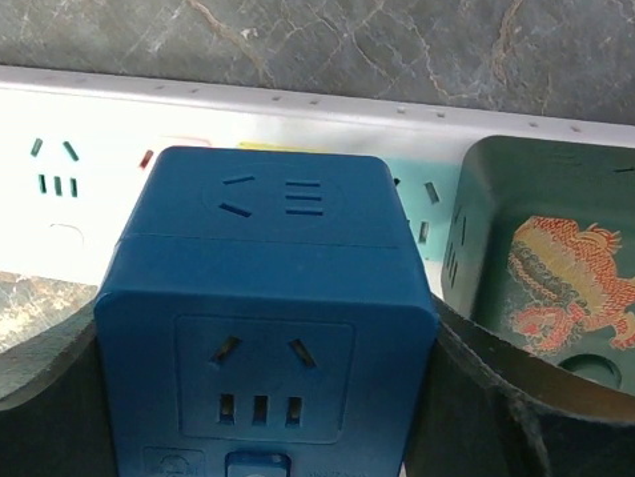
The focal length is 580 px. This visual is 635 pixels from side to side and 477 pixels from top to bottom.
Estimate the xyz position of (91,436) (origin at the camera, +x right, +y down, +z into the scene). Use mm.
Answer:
(-40, 35, 99)

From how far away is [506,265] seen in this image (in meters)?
0.133

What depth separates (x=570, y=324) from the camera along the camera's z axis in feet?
0.449

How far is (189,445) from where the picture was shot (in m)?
0.111

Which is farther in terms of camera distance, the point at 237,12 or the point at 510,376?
the point at 237,12

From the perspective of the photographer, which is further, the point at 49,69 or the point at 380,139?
the point at 49,69

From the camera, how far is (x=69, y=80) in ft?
0.647

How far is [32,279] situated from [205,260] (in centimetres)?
19.5

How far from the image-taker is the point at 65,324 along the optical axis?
10.3 centimetres

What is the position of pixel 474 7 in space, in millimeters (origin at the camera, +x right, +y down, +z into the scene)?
(51, -76, 191)

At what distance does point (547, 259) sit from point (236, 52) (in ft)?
0.430

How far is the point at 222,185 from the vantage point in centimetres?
12.5

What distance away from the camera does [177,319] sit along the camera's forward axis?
3.82 inches

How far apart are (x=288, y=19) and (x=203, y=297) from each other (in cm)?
13.5

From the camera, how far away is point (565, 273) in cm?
13.2

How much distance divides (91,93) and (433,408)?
0.151m

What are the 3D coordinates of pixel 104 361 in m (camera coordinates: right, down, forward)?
(-0.039, 0.022, 0.102)

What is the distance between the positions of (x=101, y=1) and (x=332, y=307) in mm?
166

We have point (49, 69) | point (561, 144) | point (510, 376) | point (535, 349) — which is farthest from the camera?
point (49, 69)

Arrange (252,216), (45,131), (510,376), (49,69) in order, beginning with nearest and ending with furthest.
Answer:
(510,376) → (252,216) → (45,131) → (49,69)

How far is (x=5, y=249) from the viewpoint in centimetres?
21.9

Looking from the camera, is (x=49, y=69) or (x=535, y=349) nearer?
(x=535, y=349)
